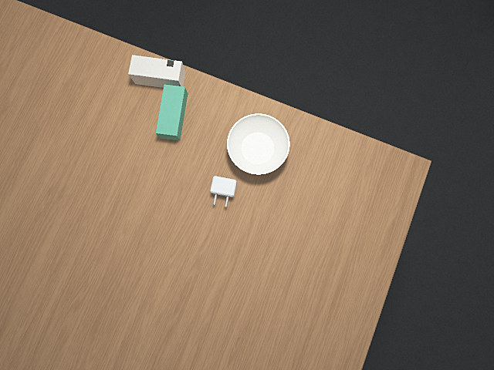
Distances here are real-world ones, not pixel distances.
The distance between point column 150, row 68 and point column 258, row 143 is 21.3 cm.
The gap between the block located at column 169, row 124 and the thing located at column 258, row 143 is 8.2 cm.
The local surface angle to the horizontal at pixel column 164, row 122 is 0 degrees.
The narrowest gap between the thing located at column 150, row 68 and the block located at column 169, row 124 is 0.5 cm.
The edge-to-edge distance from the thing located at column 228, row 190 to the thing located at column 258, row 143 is 2.2 cm.
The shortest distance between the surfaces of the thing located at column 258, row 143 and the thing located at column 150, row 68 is 11.6 cm.
